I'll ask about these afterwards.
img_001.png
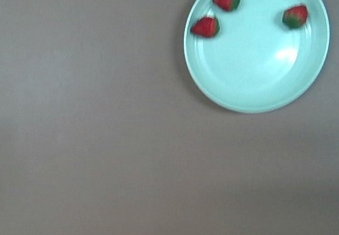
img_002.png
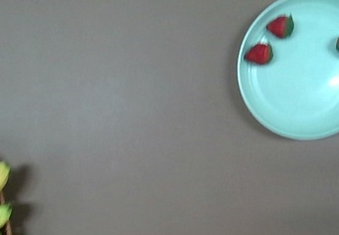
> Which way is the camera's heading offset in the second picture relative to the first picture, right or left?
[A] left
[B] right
[A] left
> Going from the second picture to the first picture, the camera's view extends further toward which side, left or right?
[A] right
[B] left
[A] right
